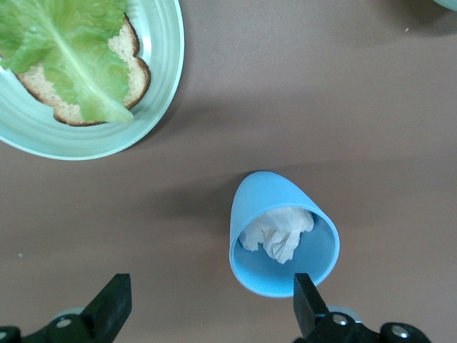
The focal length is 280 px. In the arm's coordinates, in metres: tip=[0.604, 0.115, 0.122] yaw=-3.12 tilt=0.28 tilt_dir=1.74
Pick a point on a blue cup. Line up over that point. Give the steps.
Blue cup: at (264, 191)
Where the gripper would land: (214, 190)
Gap right in the picture ~ 0.042 m
Gap up in the picture ~ 0.023 m
Picture right, in the arm's axes = (cos(yaw), sin(yaw)) = (cos(-3.12), sin(-3.12)) = (-1.000, -0.022)
Picture up, in the arm's axes = (-sin(yaw), cos(yaw)) = (0.022, -1.000)
Move = gap right * picture right + gap up * picture up = 0.042 * (-1.000, -0.022) + 0.023 * (0.022, -1.000) = (-0.041, -0.024) m
Target = tip + move = (0.604, 0.115) + (-0.041, -0.024) = (0.563, 0.091) m
Distance to move = sqrt((-0.041)**2 + (-0.024)**2) = 0.048 m
Lined up before moving (within 0.02 m)? 0.048 >= 0.02, so no
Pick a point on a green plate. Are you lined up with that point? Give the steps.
Green plate: at (29, 128)
Where the gripper would land: (214, 190)
Gap right in the picture ~ -0.160 m
Gap up in the picture ~ 0.071 m
Picture right, in the arm's axes = (cos(yaw), sin(yaw)) = (cos(-3.12), sin(-3.12)) = (-1.000, -0.022)
Picture up, in the arm's axes = (-sin(yaw), cos(yaw)) = (0.022, -1.000)
Move = gap right * picture right + gap up * picture up = -0.160 * (-1.000, -0.022) + 0.071 * (0.022, -1.000) = (0.162, -0.067) m
Target = tip + move = (0.604, 0.115) + (0.162, -0.067) = (0.766, 0.048) m
Distance to move = sqrt(0.162**2 + (-0.067)**2) = 0.175 m
Lined up (within 0.02 m)? 0.175 >= 0.02, so no
